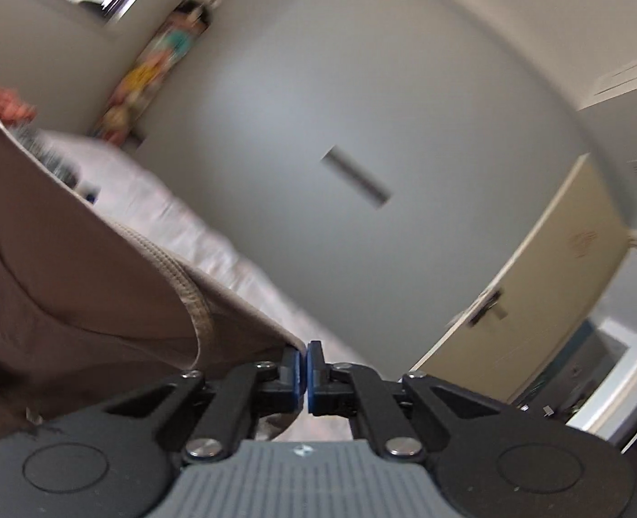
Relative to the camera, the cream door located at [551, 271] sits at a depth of 168cm.
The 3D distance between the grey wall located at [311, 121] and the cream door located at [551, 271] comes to 169cm.
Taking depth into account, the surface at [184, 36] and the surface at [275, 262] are 160cm apart.
